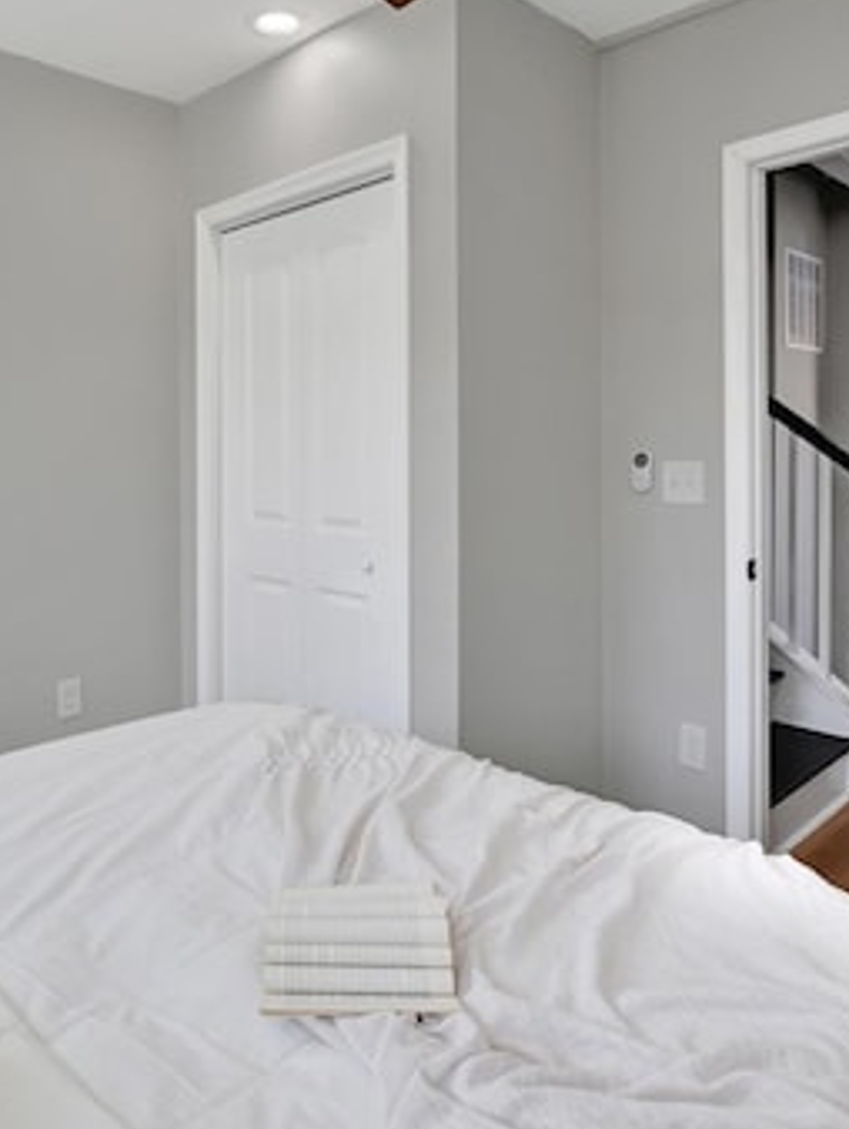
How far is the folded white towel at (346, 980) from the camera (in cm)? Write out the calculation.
Endpoints: (263, 980), (455, 983)
Real span: about 21.8 cm
Span in pixels = sqrt((455 - 263)^2 + (983 - 980)^2) = 192 px
Focal length: about 880 px
Depth = focal length * real span / span in pixels = 880 * 21.8 / 192 = 99.9 cm
